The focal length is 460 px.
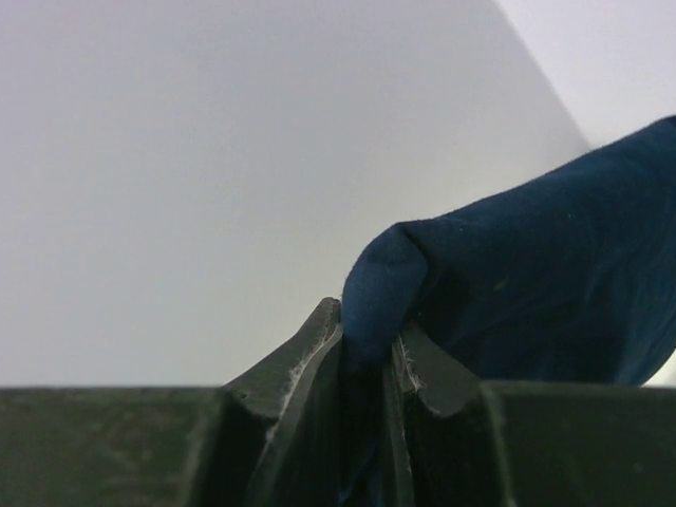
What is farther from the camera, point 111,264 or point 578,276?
point 111,264

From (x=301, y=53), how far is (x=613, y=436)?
15.33 inches

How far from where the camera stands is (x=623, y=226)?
0.520ft

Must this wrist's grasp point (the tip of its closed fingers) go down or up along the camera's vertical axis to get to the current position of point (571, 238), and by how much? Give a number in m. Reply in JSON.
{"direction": "up", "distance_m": 0.023}

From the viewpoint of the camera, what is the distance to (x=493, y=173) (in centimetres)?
52.5

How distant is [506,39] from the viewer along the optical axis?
16.96 inches

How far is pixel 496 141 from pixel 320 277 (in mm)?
248

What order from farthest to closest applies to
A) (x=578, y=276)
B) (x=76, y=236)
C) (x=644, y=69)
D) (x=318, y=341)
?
(x=76, y=236) > (x=644, y=69) > (x=578, y=276) > (x=318, y=341)

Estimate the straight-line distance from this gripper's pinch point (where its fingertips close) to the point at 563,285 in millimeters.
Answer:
68

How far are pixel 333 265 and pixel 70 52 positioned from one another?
0.982 ft

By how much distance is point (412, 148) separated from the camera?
46.3 cm

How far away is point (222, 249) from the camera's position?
17.73 inches

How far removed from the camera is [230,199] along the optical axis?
0.423 metres

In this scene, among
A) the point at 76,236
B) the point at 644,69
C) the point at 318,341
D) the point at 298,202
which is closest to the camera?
the point at 318,341

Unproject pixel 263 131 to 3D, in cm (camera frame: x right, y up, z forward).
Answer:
(-6.3, 10.5, 40.0)

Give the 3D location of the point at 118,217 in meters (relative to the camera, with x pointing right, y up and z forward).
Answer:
(-0.183, 0.031, 0.396)

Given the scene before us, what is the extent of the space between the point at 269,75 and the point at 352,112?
82 millimetres

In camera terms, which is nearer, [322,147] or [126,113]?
[126,113]

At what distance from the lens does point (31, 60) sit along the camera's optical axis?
0.319m

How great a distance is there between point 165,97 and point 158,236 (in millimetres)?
123

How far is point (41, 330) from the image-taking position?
429 millimetres

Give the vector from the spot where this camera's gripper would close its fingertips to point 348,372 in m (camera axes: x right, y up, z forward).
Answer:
(-0.006, -0.009, -0.044)

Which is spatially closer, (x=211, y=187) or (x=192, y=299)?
(x=211, y=187)

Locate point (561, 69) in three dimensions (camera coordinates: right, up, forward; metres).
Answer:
(0.215, 0.178, 0.424)

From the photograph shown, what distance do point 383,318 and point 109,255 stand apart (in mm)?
373

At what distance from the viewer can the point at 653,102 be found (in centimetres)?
35.2

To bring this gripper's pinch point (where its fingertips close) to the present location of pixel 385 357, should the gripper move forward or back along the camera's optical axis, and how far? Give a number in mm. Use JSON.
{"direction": "back", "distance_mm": 45}
